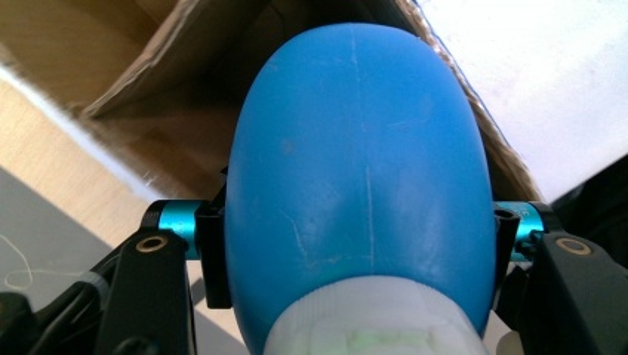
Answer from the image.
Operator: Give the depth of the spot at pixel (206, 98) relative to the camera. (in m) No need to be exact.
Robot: It's 0.19 metres away.
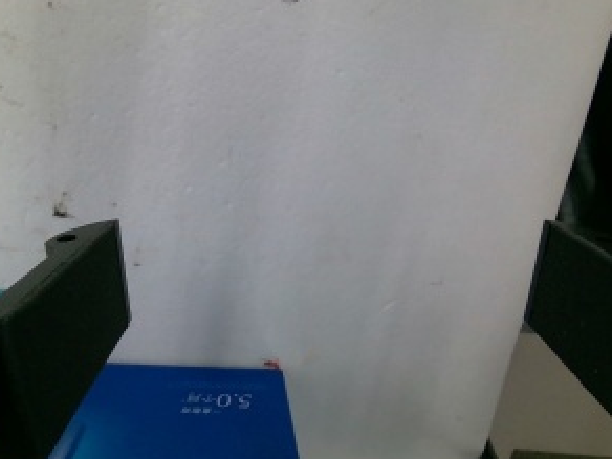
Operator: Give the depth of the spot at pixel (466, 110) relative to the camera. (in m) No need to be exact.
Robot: It's 0.23 metres away.
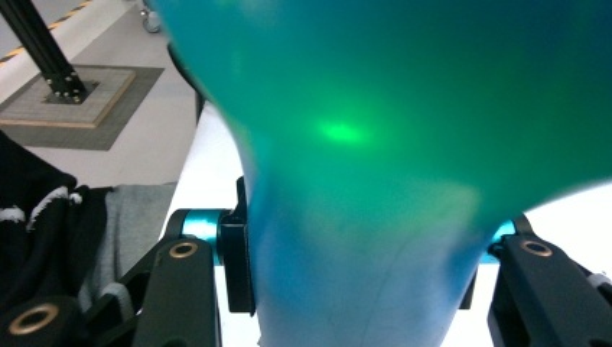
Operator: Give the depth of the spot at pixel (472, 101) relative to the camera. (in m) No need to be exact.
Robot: It's 0.05 metres away.
